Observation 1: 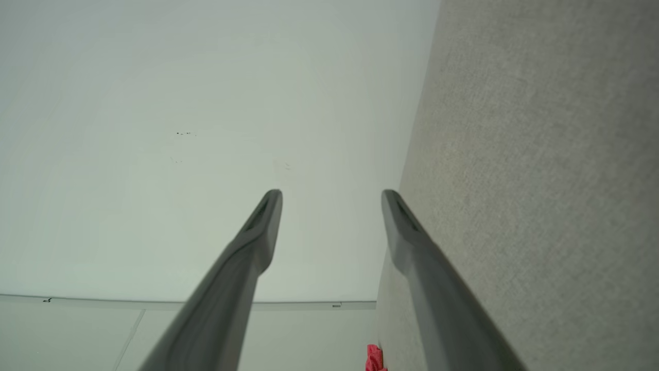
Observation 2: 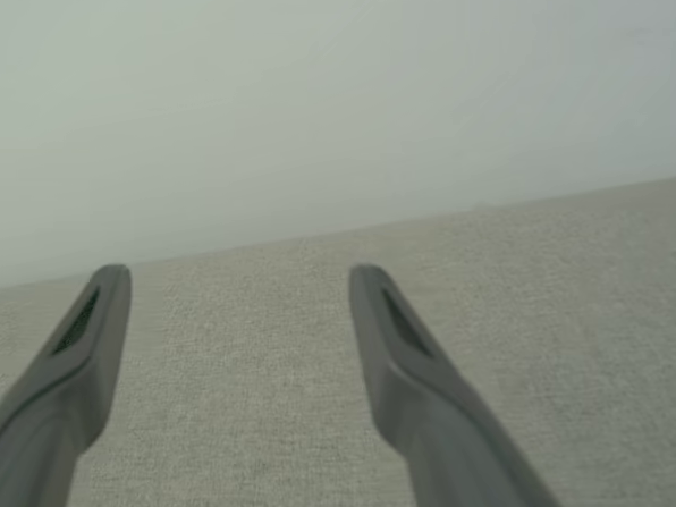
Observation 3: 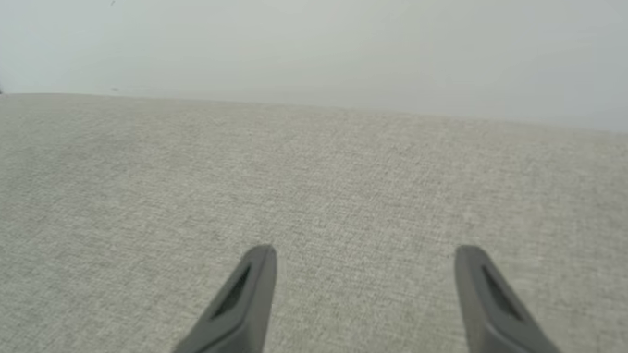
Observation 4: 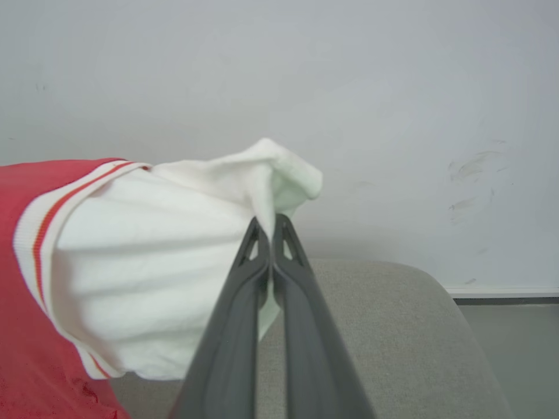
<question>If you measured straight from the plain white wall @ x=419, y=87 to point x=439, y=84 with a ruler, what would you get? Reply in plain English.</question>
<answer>distance from the plain white wall @ x=419, y=87 to point x=439, y=84 is roughly 34 mm</answer>
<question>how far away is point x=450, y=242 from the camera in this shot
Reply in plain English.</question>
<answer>The estimated depth of point x=450, y=242 from the camera is 692 mm.</answer>
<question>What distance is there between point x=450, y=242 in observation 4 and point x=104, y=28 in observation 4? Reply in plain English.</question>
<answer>Going straight from point x=450, y=242 in observation 4 to point x=104, y=28 in observation 4 covers 800 mm.</answer>
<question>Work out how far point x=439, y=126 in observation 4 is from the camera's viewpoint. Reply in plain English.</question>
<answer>The z-distance from the camera to point x=439, y=126 in observation 4 is 505 mm.</answer>
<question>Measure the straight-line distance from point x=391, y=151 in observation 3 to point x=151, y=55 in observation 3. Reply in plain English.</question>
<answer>Measured in 3D, the distance from point x=391, y=151 in observation 3 to point x=151, y=55 in observation 3 is 449 mm.</answer>
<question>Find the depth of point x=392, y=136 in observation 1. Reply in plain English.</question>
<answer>As far as I can tell, point x=392, y=136 in observation 1 is 609 mm from the camera.</answer>
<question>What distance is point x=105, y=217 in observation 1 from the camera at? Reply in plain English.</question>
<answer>Relative to the camera, point x=105, y=217 in observation 1 sits at a depth of 794 mm.</answer>
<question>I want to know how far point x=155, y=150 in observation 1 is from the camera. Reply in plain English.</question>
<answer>The camera sees point x=155, y=150 in observation 1 at a depth of 652 mm.</answer>
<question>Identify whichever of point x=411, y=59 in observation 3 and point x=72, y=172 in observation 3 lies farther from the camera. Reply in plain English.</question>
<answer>Depth comparison of point x=411, y=59 in observation 3 and point x=72, y=172 in observation 3: the farther is point x=411, y=59 in observation 3.</answer>
